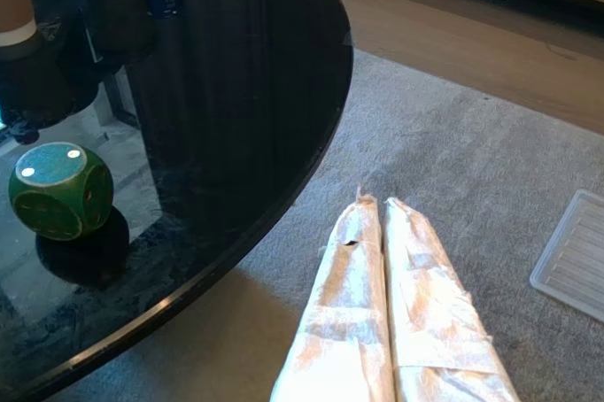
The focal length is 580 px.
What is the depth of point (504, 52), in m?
1.442
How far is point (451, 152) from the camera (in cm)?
117.4
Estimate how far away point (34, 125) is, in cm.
49.4
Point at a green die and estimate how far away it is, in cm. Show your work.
Position in the image: (62, 187)
Opposite edges: (61, 142), (61, 240)
Size in pixels = 240 − 142 = 98 px
Physical size ≈ 6.7 cm
Depth = focal length × physical size ÷ size in pixels = 580 × 6.7 ÷ 98 = 39.7 cm
